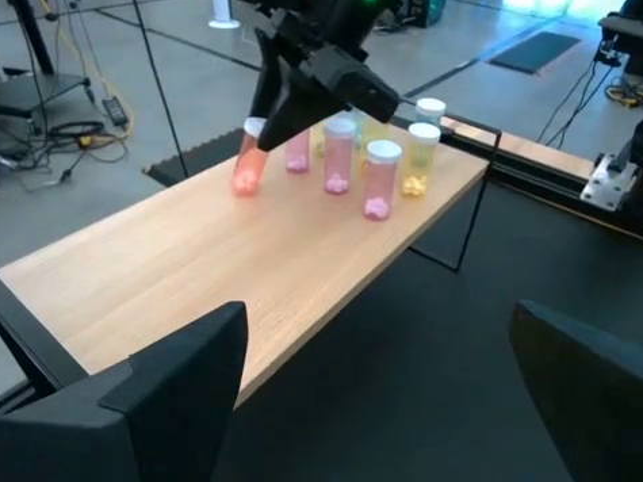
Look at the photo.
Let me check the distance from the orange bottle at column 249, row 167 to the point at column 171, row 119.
Roughly 2.635 meters.
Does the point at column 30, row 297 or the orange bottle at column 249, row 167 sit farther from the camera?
The orange bottle at column 249, row 167.
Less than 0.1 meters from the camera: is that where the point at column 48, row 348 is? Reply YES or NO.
NO.
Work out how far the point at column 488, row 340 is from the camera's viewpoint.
Roughly 0.448 meters.
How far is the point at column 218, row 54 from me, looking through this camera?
Roughly 3.704 meters.
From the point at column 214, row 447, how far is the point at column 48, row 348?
Roughly 0.184 meters.
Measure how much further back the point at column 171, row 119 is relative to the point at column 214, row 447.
Roughly 2.693 meters.
